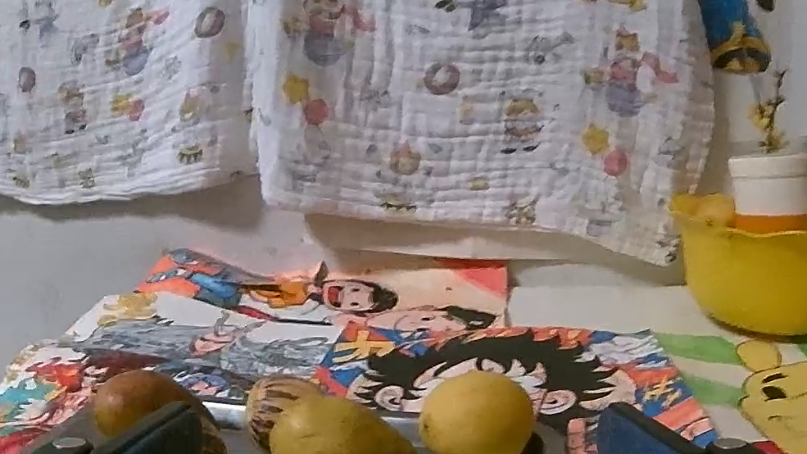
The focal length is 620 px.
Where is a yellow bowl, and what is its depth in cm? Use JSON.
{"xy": [786, 281], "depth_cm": 41.6}
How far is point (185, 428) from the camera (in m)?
0.118
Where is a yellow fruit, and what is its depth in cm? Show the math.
Location: (476, 418)
Edge pixels: (419, 421), (534, 421)
Span in pixels = 534 - 419 = 115 px
Physical span ≈ 6.0 cm
Distance from the camera = focal length · physical span / span in pixels = 620 · 6.0 / 115 = 32.3 cm
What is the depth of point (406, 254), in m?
0.651
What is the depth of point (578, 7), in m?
0.549
